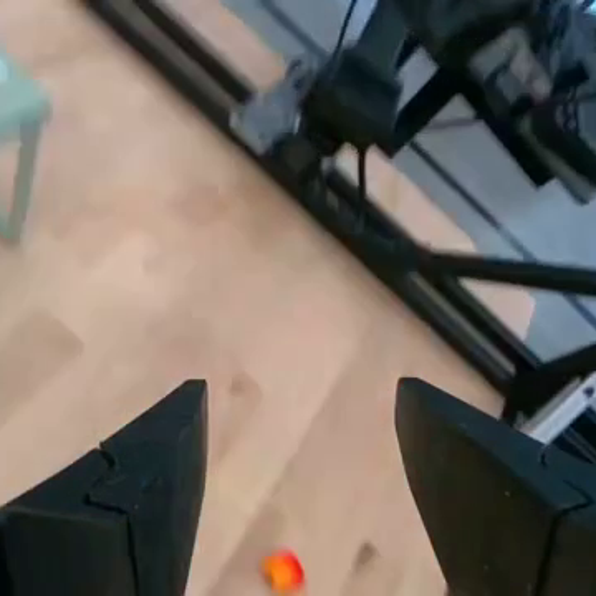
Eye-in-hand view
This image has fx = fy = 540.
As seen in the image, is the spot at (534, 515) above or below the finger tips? Below
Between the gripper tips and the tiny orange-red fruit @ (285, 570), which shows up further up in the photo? The gripper tips
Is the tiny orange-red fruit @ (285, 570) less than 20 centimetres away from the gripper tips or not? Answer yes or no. No
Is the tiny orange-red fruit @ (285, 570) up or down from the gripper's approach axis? Down
